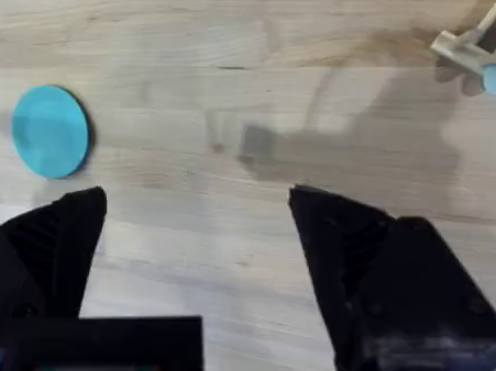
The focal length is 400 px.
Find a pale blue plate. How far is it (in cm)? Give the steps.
Location: (50, 122)
Endpoints: (50, 86), (50, 178)
Size in the image = 178 - 86 = 92 px
Physical size ≈ 11.4 cm
Depth = focal length * physical size / size in the image = 400 * 11.4 / 92 = 49.6 cm
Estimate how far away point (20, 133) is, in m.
0.515
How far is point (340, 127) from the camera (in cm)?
38.5
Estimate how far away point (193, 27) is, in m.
0.419
